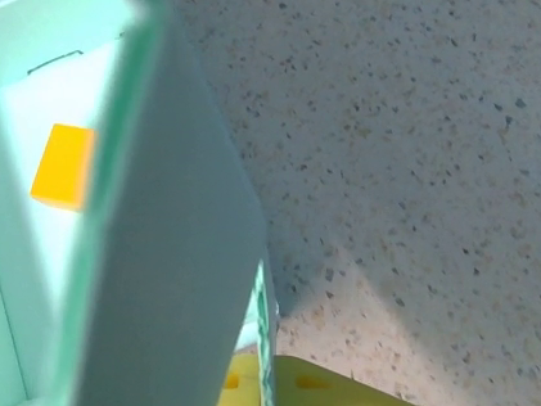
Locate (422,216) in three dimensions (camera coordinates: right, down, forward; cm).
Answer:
(6.0, 0.5, 19.9)

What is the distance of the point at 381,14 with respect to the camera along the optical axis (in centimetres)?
22.2

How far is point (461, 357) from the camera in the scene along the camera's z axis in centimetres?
18.6

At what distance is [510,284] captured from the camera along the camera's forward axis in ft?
0.627

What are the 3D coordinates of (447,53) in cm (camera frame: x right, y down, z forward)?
(7.6, -6.4, 21.5)

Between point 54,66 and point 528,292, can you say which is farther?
point 54,66

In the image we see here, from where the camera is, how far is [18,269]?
0.673 ft

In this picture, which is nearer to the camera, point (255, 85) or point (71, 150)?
point (71, 150)

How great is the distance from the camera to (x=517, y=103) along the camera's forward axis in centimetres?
20.8

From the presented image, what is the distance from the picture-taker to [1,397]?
18.1 cm

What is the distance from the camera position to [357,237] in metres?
0.199

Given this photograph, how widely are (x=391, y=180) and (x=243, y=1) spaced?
0.348 feet

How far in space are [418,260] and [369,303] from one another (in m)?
0.025

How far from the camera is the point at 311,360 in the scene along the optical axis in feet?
0.623

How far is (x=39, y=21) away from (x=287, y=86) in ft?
0.346

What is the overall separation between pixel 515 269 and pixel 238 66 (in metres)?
0.140

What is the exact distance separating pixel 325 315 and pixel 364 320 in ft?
0.048

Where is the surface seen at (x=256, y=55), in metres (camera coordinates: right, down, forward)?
(-0.006, -0.065, 0.221)

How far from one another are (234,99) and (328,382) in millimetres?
158

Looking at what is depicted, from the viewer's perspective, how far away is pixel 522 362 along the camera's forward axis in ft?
0.605
